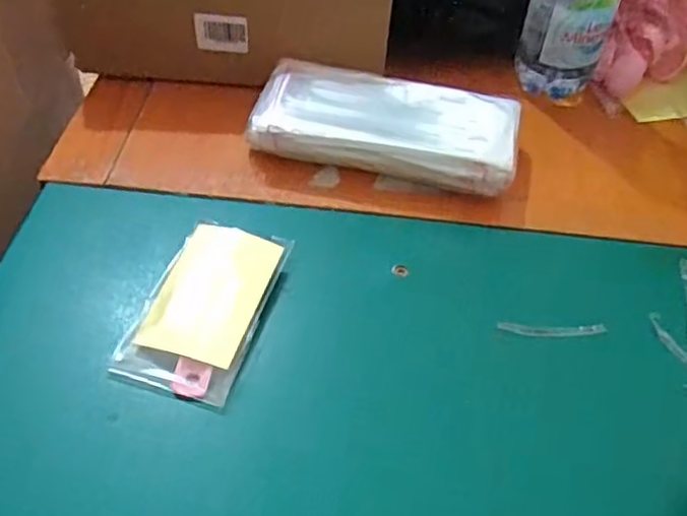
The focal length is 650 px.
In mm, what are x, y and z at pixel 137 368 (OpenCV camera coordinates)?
(-116, 62, 366)

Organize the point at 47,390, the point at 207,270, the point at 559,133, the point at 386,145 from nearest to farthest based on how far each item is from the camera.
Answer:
the point at 47,390 < the point at 207,270 < the point at 386,145 < the point at 559,133

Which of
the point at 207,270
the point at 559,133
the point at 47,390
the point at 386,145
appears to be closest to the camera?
the point at 47,390

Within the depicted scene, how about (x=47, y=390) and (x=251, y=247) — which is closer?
(x=47, y=390)

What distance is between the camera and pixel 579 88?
0.556 m

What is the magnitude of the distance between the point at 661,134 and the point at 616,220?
11.2cm

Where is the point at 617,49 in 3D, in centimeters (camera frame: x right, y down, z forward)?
(23.0, -17.6, 54.8)

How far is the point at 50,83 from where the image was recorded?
0.568 meters

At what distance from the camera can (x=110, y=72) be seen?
553 mm

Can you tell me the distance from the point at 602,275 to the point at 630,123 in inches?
6.99

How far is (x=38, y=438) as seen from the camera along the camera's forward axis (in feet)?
1.154

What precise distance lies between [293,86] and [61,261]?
0.203m

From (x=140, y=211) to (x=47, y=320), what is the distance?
0.330 feet

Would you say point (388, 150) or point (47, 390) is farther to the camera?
point (388, 150)

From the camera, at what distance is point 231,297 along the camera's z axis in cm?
39.3

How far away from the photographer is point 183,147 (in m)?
0.491

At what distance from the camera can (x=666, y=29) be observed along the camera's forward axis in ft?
1.803

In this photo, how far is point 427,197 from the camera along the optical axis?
475 mm

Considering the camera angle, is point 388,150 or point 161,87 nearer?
point 388,150

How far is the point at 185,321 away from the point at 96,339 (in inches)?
2.24

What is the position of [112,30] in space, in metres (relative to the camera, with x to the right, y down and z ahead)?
(-0.191, -0.188, 0.539)

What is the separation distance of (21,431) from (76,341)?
0.058 metres

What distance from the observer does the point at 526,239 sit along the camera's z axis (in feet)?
1.495
